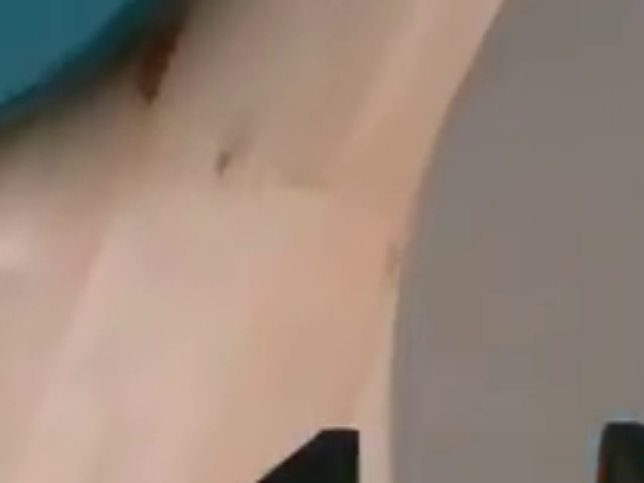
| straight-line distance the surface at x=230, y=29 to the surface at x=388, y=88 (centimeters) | 5.4 |
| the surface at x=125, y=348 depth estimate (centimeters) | 26.7 |
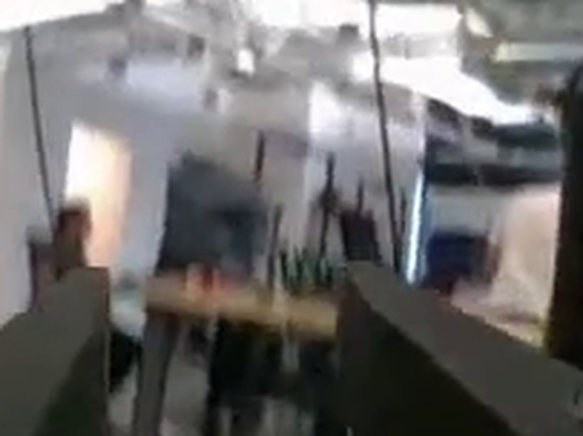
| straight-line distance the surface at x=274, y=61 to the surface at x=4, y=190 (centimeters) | 149.8 |
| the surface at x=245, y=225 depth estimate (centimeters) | 464.9 |
